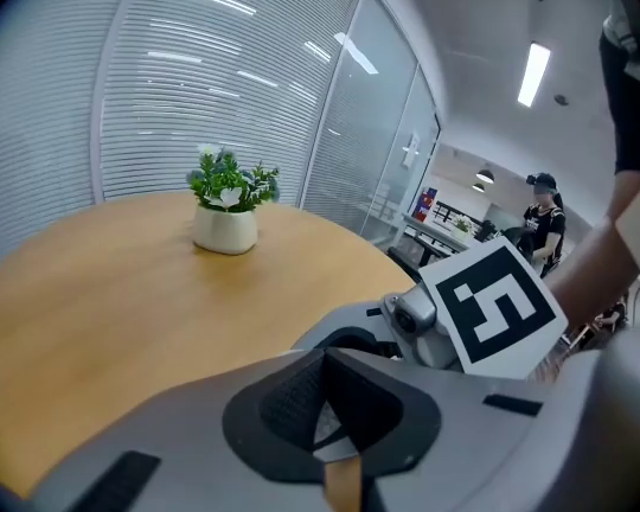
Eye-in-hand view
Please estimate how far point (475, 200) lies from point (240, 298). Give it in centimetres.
About 513.6 centimetres.
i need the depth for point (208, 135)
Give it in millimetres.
About 620 millimetres.
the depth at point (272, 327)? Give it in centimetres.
About 21.1 centimetres.
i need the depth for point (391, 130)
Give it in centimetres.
About 154.0 centimetres.
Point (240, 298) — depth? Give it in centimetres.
About 23.6 centimetres.
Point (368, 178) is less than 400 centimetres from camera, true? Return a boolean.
True
